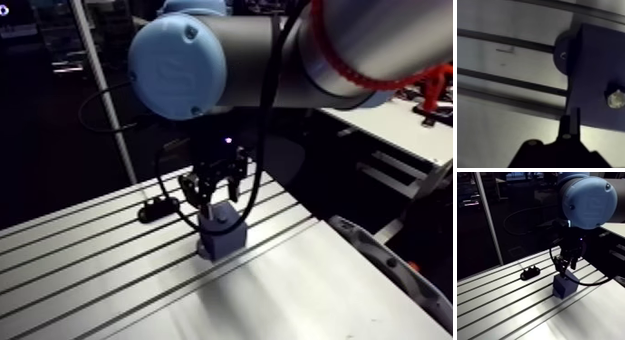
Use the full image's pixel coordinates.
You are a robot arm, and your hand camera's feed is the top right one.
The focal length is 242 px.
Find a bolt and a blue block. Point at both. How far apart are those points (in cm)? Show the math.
Bolt: at (617, 98), depth ≈ 19.3 cm
Blue block: at (614, 77), depth ≈ 19.3 cm
Difference across the image ≈ 1.7 cm
Depth difference = 19.3 − 19.3 = 0.0 cm
Total distance = √(difference across the image² + depth difference²) = √(1.7² + 0.0²) = 1.7 cm
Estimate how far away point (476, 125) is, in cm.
29.9
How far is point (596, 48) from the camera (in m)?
0.183
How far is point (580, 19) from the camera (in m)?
0.239
